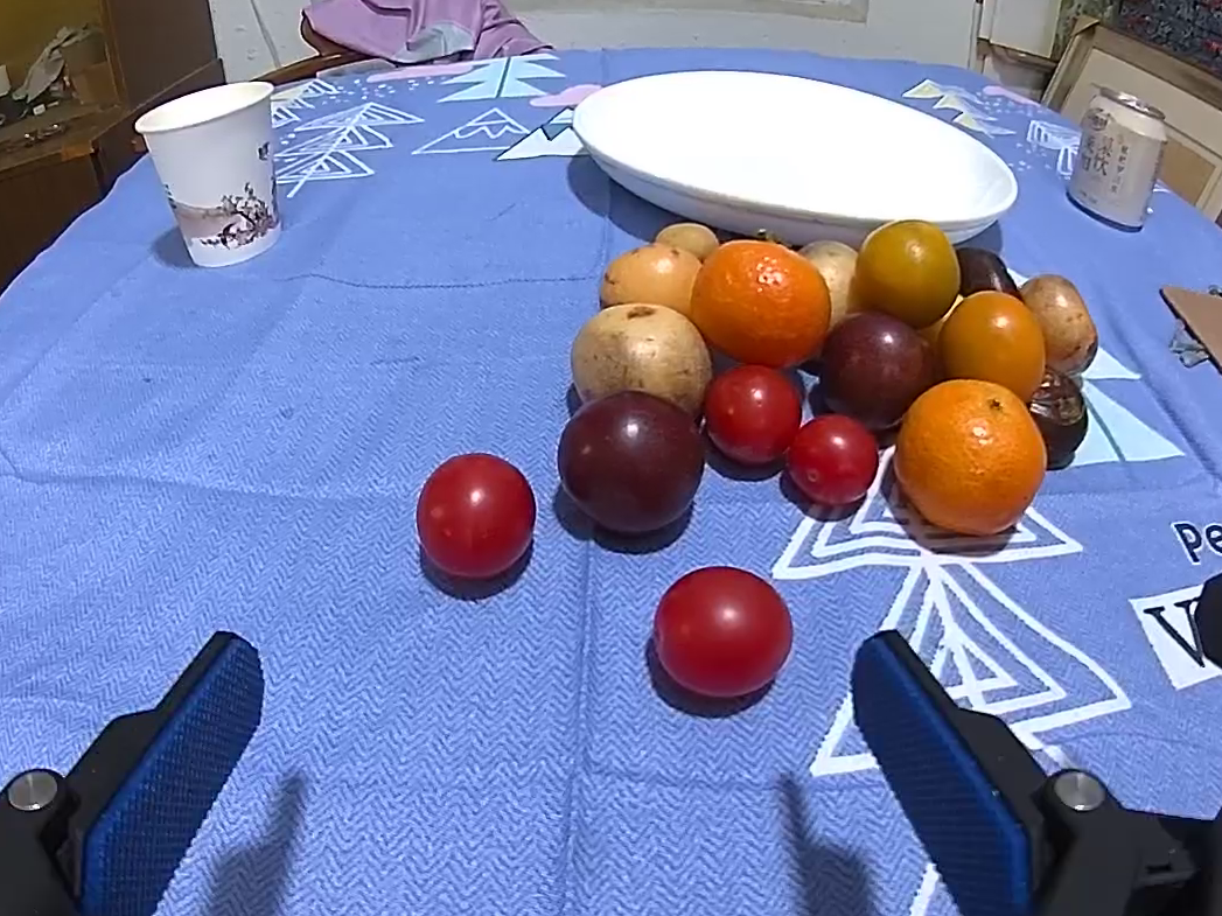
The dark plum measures 0.038 metres across.
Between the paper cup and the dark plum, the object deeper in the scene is the paper cup.
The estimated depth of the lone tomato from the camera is 0.148 metres.
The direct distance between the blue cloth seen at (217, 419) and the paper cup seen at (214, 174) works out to 0.143 metres.
